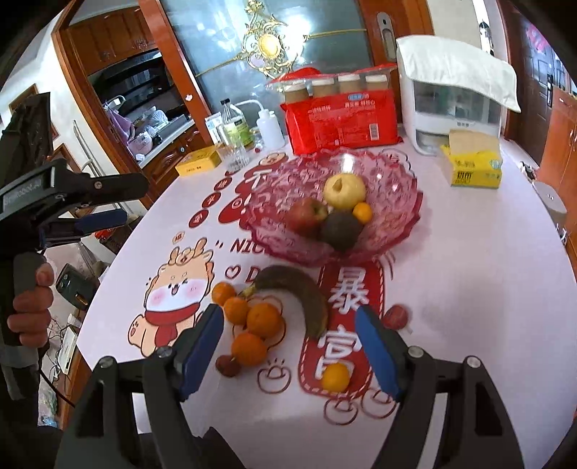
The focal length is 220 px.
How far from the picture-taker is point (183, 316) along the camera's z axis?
13.16 inches

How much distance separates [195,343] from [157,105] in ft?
8.191

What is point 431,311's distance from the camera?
233 millimetres

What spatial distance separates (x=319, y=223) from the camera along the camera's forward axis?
32.0 cm

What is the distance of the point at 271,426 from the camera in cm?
19.9

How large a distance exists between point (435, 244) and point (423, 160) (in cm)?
25.6

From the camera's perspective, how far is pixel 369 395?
19.7cm

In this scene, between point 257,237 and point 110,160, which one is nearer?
point 257,237

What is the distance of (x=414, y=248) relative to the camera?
0.296 metres

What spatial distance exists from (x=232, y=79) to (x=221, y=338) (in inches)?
30.11

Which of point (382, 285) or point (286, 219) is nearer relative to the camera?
point (382, 285)

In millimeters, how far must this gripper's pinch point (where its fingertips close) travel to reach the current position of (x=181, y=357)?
72

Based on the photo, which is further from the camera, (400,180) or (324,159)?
(324,159)

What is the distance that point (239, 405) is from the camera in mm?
224

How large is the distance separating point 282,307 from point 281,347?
0.058 m

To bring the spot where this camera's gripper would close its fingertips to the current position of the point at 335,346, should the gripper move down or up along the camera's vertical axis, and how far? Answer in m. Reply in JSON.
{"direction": "down", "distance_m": 0.083}

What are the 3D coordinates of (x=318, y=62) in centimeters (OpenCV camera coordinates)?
(8.6, -55.0, 47.5)

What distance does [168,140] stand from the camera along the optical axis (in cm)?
135.4

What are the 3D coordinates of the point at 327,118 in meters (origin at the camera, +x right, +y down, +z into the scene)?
(0.091, -0.308, 0.451)

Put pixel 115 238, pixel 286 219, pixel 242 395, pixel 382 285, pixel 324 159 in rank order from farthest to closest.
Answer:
pixel 115 238 > pixel 324 159 > pixel 286 219 > pixel 382 285 > pixel 242 395

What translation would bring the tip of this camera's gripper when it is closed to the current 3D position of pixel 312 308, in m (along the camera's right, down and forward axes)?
(0.028, 0.037, 0.132)

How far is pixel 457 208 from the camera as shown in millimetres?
312

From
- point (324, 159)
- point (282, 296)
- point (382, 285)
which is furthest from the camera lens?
point (324, 159)

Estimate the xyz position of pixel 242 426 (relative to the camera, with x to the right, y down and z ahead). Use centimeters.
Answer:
(-5.8, 22.2, 20.5)

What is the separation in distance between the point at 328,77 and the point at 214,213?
16.79 inches

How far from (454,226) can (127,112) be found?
2338 mm

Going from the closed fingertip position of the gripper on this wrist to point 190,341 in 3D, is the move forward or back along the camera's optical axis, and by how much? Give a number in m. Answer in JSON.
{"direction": "back", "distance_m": 0.046}
